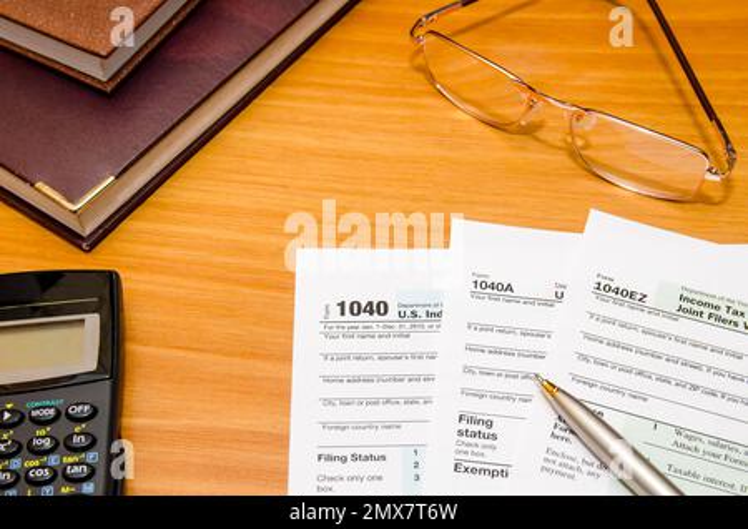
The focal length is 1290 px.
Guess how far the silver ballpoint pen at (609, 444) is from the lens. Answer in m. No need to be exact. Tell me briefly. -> Estimated at 0.43 m.
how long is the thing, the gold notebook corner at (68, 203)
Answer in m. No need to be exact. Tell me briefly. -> It's 0.03 m long.
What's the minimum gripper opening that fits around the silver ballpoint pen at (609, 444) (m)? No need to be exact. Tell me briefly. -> Roughly 0.01 m.
